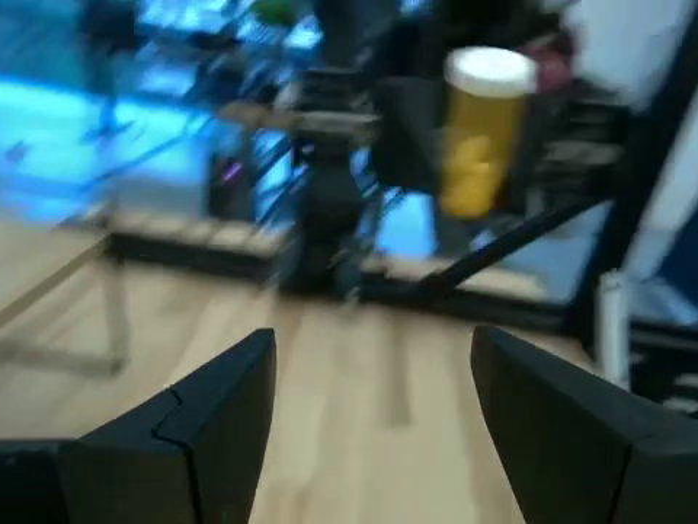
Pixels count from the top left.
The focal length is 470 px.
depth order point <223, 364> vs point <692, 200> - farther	Point <692, 200>
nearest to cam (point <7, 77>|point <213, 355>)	Point <213, 355>
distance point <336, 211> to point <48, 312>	14 in
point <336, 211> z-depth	23 in
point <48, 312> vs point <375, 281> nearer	Point <48, 312>
